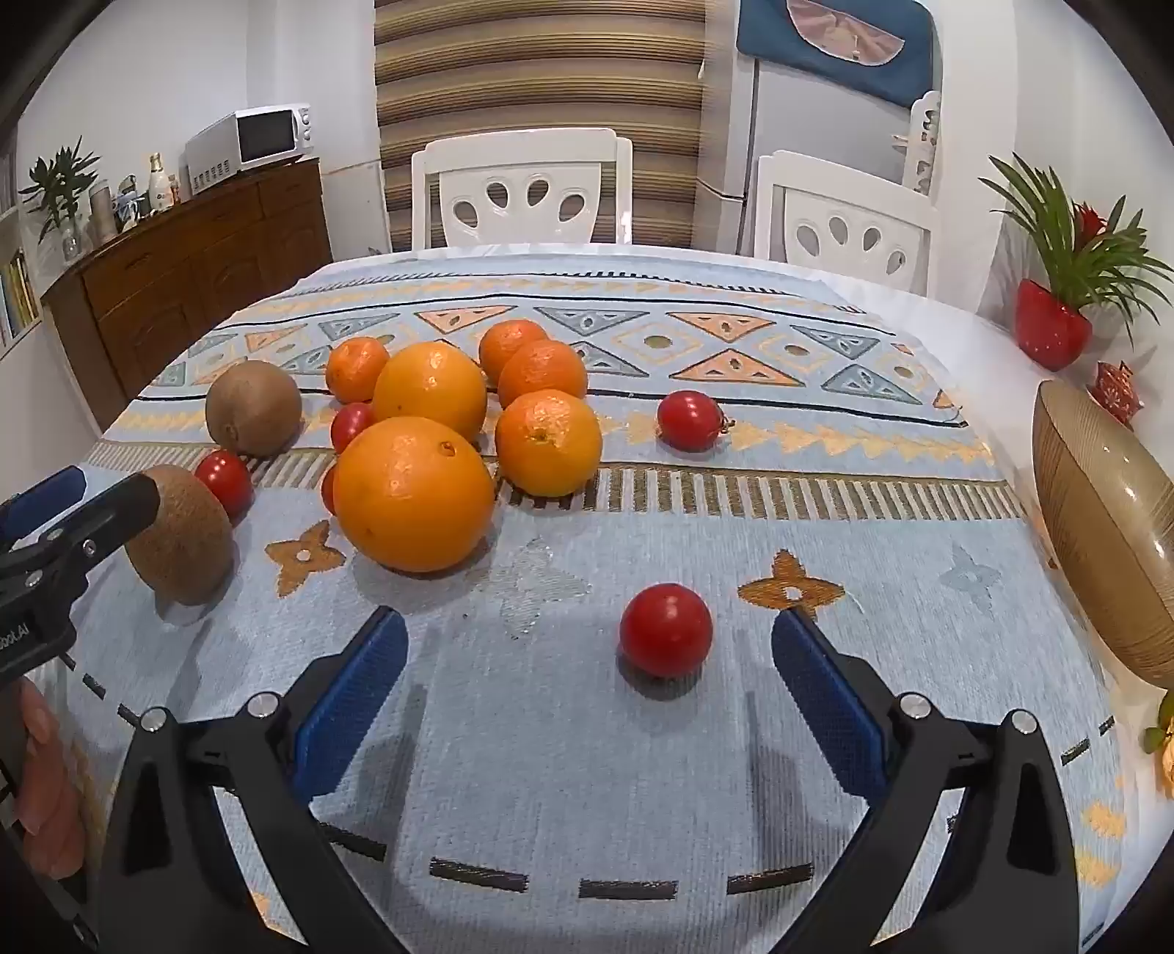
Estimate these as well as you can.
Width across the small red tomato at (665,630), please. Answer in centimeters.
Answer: Edge to edge, the small red tomato at (665,630) spans 2.8 centimeters.
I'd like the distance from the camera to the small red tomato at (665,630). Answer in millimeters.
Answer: The small red tomato at (665,630) lies at roughly 123 millimeters from the camera.
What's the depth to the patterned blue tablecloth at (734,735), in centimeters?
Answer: The patterned blue tablecloth at (734,735) has a depth from the camera of 11.9 centimeters.
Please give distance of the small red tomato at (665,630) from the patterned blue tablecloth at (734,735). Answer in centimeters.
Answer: The small red tomato at (665,630) and the patterned blue tablecloth at (734,735) sit about 4.3 centimeters from each other.
